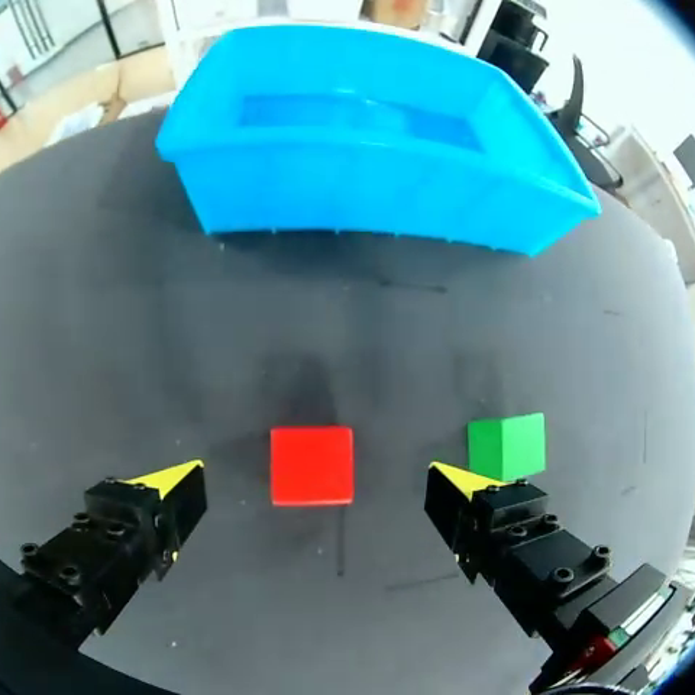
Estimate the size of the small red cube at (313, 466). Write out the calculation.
True size: about 3.1 cm
Edges: (270, 466), (354, 466)
Size in pixels = 354 - 270 = 84 px
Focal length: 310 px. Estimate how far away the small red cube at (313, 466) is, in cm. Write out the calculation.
Depth = focal length * true size / size in pixels = 310 * 3.1 / 84 = 11.4 cm
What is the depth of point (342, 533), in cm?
12.6
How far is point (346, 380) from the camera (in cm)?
14.2
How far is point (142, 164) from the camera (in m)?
0.163
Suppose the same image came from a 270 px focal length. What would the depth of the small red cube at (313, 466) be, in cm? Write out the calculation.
Depth = focal length * true size / size in pixels = 270 * 3.1 / 84 = 10.0 cm
